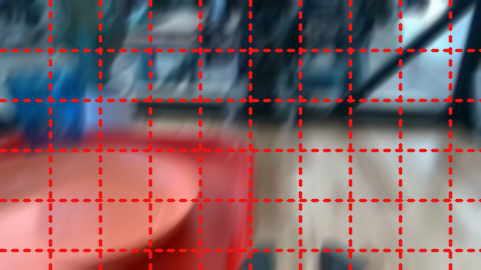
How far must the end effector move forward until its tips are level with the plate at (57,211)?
Around 31.0cm to go.

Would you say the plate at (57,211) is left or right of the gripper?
Pretty sure it's left.

